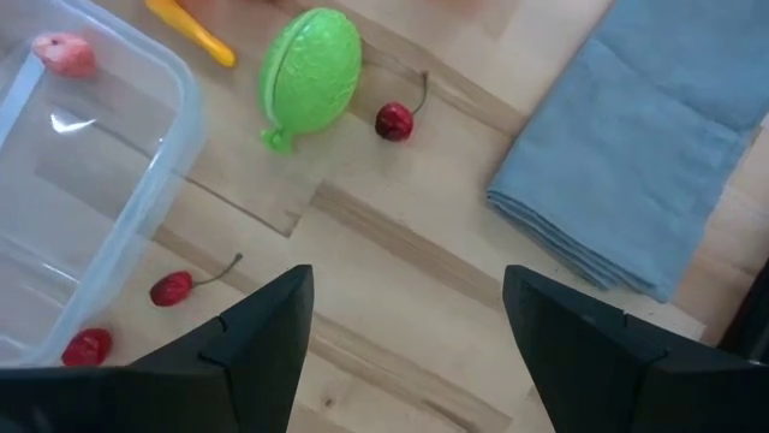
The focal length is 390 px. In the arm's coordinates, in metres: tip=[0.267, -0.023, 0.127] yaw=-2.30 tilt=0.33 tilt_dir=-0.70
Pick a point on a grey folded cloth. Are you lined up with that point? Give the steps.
Grey folded cloth: at (649, 144)
Going straight down, the gripper lands at: (402, 238)
Gap right in the picture ≈ 0.156 m
Gap up in the picture ≈ 0.060 m
Picture right, in the arm's axes = (cos(yaw), sin(yaw)) = (cos(-2.30), sin(-2.30)) = (-0.666, -0.746)
Picture up, in the arm's axes = (-sin(yaw), cos(yaw)) = (0.746, -0.666)
Move = gap right × picture right + gap up × picture up = 0.156 × (-0.666, -0.746) + 0.060 × (0.746, -0.666) = (-0.059, -0.156) m
Goal = tip + move = (0.267, -0.023) + (-0.059, -0.156) = (0.208, -0.179) m
Length of the move = √((-0.059)² + (-0.156)²) = 0.167 m
Lined up (within 0.02 m)? 0.167 ≥ 0.02, so no
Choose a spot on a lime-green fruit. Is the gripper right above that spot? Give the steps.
Lime-green fruit: at (310, 70)
Going straight down, the gripper lands at: (402, 238)
Gap right in the picture ≈ -0.050 m
Gap up in the picture ≈ 0.091 m
Picture right, in the arm's axes = (cos(yaw), sin(yaw)) = (cos(-2.30), sin(-2.30)) = (-0.666, -0.746)
Picture up, in the arm's axes = (-sin(yaw), cos(yaw)) = (0.746, -0.666)
Move = gap right × picture right + gap up × picture up = -0.050 × (-0.666, -0.746) + 0.091 × (0.746, -0.666) = (0.101, -0.023) m
Goal = tip + move = (0.267, -0.023) + (0.101, -0.023) = (0.368, -0.046) m
Length of the move = √(0.101² + (-0.023)²) = 0.104 m
Lined up (within 0.02 m)? 0.104 ≥ 0.02, so no
